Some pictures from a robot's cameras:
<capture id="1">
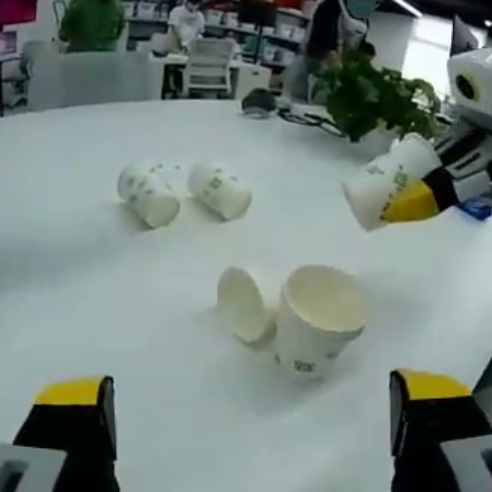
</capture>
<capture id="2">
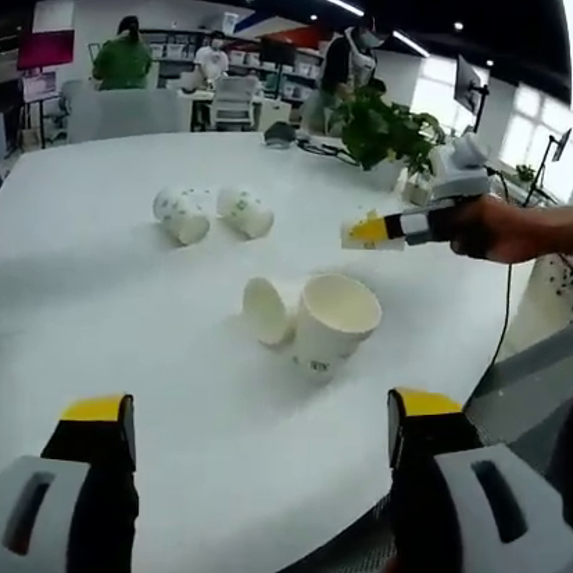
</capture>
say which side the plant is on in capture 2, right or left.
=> Right.
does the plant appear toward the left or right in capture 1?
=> Right.
